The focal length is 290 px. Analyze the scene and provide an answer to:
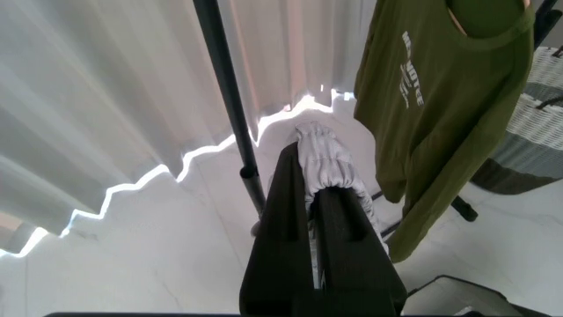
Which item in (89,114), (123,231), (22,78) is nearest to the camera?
(22,78)

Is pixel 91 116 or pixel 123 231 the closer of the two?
pixel 91 116

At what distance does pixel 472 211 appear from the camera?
1.102 meters

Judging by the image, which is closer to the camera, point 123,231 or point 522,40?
point 522,40

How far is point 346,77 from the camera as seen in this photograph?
1.448 meters

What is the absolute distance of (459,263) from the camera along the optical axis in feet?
3.402

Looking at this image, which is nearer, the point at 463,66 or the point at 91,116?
the point at 463,66

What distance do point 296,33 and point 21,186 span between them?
1206 millimetres

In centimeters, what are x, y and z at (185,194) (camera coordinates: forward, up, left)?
(131.9, -15.7, 43.2)

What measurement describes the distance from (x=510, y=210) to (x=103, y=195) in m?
1.732

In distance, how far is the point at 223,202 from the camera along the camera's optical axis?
1271 millimetres

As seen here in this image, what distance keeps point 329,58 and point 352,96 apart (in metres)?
0.283

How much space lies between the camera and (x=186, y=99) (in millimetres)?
1182

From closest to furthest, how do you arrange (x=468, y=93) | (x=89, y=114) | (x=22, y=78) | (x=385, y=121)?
1. (x=468, y=93)
2. (x=385, y=121)
3. (x=22, y=78)
4. (x=89, y=114)

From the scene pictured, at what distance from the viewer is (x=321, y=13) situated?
44.77 inches

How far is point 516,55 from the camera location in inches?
11.64

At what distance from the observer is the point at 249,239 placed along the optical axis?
3.779ft

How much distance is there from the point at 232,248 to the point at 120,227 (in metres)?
0.528

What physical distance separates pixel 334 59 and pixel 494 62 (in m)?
1.107

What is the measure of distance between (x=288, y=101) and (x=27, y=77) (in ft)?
3.310

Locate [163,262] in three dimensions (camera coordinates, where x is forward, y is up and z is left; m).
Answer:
(1.151, -0.414, 0.467)

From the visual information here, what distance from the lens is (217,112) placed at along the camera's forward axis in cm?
130.8

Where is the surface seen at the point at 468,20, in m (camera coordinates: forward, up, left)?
(0.343, 0.168, -0.228)
